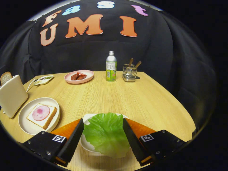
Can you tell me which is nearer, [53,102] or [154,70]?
[53,102]

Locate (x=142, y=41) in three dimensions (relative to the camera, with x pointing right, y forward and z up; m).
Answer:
(0.296, 0.617, 0.497)

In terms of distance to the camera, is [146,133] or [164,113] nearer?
[146,133]

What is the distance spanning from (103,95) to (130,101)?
0.124 m

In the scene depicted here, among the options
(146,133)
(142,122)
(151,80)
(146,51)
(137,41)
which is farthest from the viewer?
(146,51)

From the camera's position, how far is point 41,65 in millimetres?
677

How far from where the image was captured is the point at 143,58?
722 mm

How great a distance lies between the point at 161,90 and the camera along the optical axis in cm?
41.4

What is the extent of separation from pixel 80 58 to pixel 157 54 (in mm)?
778

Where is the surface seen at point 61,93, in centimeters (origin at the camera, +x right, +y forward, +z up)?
(-27.0, 33.5, -4.4)

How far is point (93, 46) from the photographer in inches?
25.08

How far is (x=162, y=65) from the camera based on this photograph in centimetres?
65.8

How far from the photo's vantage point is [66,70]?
29.35 inches

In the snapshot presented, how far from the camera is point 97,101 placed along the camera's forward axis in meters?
0.301

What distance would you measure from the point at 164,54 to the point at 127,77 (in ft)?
1.743

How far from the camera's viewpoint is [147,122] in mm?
208

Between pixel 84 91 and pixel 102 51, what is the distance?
507mm
